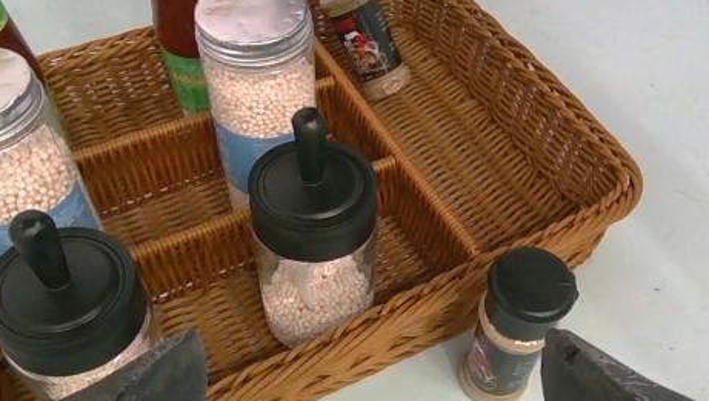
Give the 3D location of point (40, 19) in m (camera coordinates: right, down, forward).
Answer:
(-0.270, -0.155, 0.598)

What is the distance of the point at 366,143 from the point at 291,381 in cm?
18.4

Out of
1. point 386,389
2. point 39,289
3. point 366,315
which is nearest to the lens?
point 39,289

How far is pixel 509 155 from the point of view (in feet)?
1.57

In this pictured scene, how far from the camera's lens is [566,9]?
61.9 cm

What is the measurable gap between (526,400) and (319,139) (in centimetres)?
19.7

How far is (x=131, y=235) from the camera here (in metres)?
0.44

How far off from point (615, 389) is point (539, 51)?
516 millimetres

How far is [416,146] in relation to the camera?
0.49 meters

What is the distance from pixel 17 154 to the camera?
30.4cm

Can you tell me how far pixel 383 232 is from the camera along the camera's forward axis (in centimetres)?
43.8

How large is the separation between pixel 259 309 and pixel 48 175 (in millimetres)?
141

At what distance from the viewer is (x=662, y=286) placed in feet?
1.38

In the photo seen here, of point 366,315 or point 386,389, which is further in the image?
point 386,389

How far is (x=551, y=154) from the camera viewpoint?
0.46 metres

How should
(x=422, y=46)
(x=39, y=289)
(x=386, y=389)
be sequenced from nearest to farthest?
(x=39, y=289)
(x=386, y=389)
(x=422, y=46)

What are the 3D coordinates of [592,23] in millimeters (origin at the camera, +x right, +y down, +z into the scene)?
(216, -158, 605)

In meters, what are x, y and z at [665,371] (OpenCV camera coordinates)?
(0.187, 0.102, 0.381)

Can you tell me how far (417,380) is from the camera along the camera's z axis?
1.235ft

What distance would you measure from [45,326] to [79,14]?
1.370ft

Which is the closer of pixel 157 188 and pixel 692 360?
pixel 692 360

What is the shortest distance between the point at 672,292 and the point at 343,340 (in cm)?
23.2

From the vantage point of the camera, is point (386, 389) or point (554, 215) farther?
point (554, 215)
